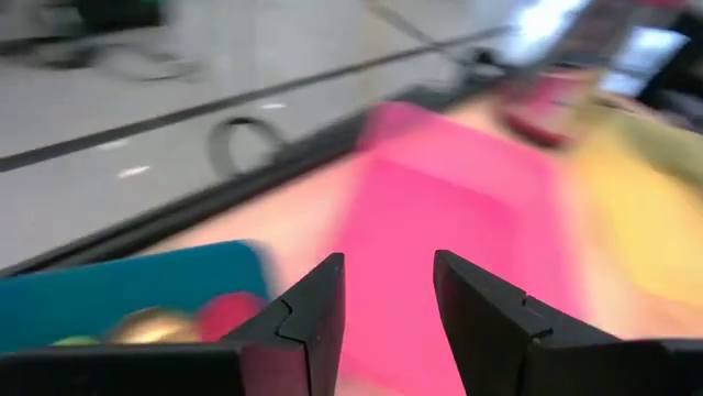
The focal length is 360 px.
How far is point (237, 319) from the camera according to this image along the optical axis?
22.4cm

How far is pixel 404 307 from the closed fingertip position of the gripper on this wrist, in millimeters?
191

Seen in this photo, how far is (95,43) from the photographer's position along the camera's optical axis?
1.788 meters

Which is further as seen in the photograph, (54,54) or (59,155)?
(54,54)

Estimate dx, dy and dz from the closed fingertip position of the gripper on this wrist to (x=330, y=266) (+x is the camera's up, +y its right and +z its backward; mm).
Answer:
(2, -16, 17)

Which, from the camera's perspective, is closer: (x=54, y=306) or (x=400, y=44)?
(x=54, y=306)

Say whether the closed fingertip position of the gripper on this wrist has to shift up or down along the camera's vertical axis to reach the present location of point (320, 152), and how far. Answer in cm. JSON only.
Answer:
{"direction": "up", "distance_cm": 6.9}

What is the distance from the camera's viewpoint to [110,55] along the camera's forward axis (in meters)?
1.758

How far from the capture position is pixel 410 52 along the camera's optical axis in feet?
8.321

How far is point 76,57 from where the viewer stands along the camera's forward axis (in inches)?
65.95

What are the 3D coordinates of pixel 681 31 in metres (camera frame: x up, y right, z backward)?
(0.343, 0.658, -0.710)

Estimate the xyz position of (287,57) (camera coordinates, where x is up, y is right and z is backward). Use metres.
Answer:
(0.864, -0.403, -2.124)

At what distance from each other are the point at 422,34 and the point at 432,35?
9.3cm

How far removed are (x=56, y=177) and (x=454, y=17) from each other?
10.439 feet

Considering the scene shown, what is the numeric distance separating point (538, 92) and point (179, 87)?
1719 millimetres

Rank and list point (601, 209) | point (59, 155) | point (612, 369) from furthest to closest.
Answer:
1. point (59, 155)
2. point (601, 209)
3. point (612, 369)

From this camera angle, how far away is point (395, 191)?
36.9 cm

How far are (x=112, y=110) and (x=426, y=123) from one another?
1646 millimetres

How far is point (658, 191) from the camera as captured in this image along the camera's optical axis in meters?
0.478

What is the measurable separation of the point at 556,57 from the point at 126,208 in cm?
134.2

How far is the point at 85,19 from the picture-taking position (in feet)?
5.859

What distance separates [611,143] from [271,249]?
17.47 inches

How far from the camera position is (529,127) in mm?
486

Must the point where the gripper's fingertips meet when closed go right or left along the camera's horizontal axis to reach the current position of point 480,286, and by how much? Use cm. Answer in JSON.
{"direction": "right", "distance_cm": 1.8}

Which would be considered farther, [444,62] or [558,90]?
[444,62]

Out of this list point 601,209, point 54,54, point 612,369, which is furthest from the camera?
point 54,54

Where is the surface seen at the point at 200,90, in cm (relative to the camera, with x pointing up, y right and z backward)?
(54.8, -75.9, -174.3)
